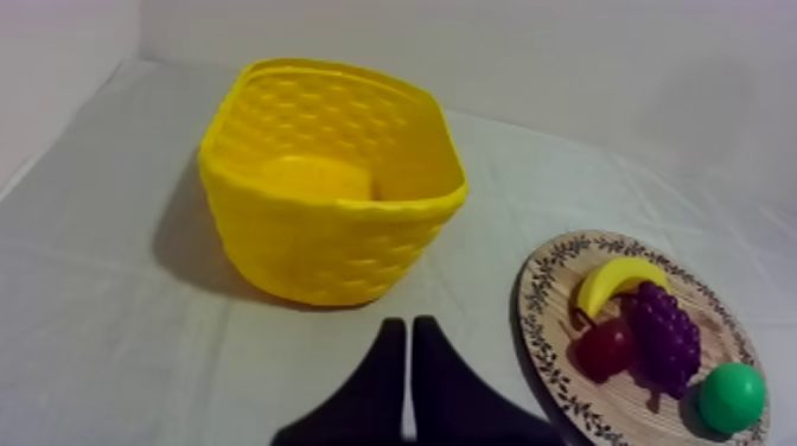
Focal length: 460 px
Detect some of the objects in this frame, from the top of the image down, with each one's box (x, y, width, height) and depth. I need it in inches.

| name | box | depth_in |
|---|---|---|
| yellow plastic basket | [198, 59, 268, 247] | 18.6 |
| round wooden plate | [517, 230, 253, 216] | 12.9 |
| yellow banana | [576, 257, 94, 61] | 16.3 |
| purple grape bunch | [630, 281, 71, 119] | 13.5 |
| red cherry | [575, 314, 60, 69] | 13.2 |
| green ball | [699, 363, 67, 71] | 11.8 |

